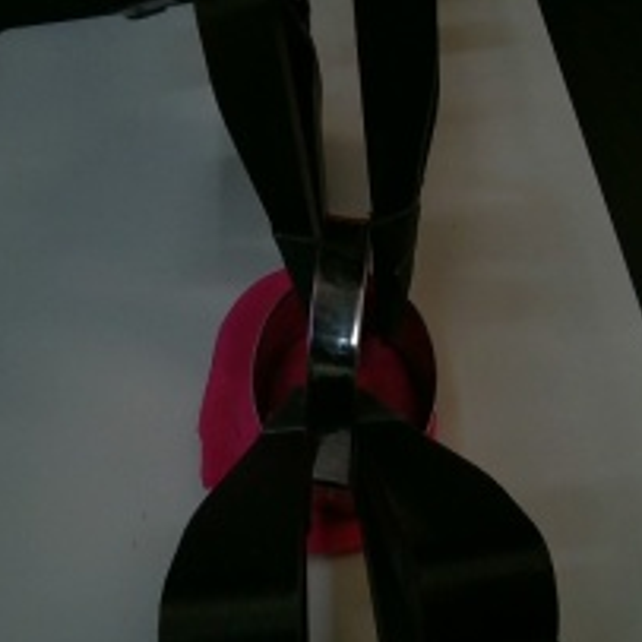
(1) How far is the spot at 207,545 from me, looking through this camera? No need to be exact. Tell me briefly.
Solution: It's 8 centimeters away.
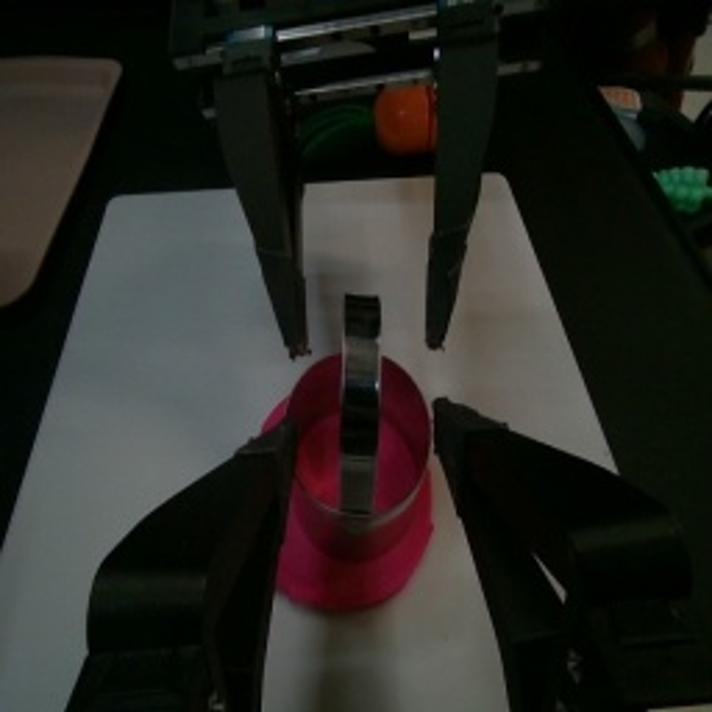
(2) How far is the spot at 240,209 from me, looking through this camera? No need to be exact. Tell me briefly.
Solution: It's 27 centimeters away.
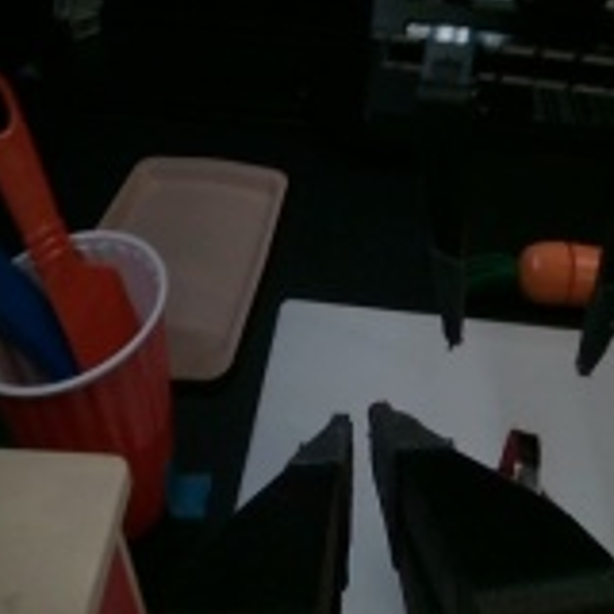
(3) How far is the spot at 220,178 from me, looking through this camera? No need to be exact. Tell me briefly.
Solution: It's 54 centimeters away.
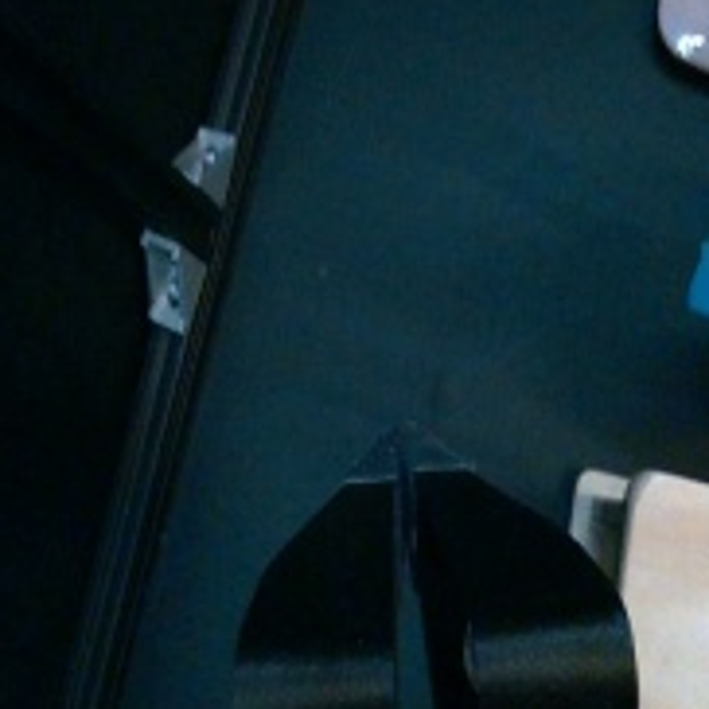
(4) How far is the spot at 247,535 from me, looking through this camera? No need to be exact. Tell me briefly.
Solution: It's 35 centimeters away.
